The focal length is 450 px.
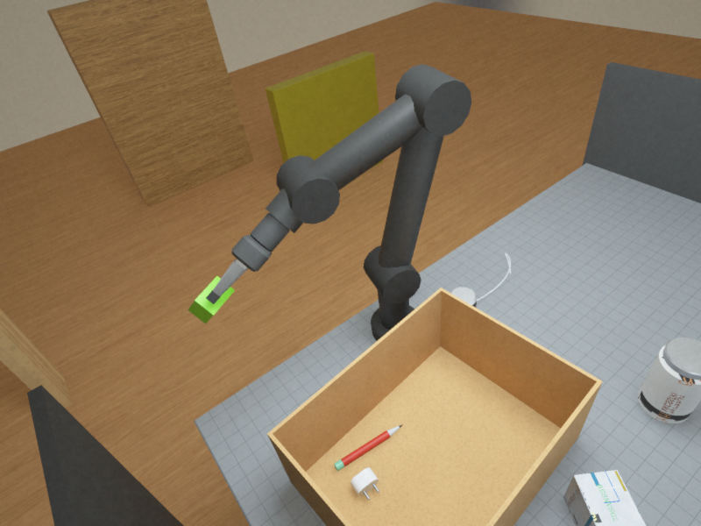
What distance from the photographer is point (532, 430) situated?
0.791m

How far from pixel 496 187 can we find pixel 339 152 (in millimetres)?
2101

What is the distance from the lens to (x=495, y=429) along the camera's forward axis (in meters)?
0.801

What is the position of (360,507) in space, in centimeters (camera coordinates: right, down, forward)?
(1.6, 39.6, 73.1)

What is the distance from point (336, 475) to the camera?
774 mm

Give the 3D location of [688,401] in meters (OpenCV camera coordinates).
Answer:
(0.541, 0.223, 0.723)

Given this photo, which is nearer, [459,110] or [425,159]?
[459,110]

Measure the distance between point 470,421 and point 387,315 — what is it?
0.833ft

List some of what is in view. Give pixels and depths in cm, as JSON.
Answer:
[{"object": "plug", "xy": [364, 482], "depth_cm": 73.4}, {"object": "marker", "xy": [365, 448], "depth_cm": 79.0}, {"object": "jar", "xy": [673, 381], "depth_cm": 71.1}, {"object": "block", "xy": [205, 305], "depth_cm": 71.4}]

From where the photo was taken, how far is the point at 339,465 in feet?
2.537

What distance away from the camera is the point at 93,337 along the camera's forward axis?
2090mm

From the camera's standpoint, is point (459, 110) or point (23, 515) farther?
point (23, 515)

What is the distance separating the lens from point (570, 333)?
0.937 meters

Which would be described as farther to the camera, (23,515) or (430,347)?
(23,515)

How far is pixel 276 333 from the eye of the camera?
197.5 cm

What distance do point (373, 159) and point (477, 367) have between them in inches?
18.11

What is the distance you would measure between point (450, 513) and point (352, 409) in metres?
0.224

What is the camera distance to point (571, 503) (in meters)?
0.680
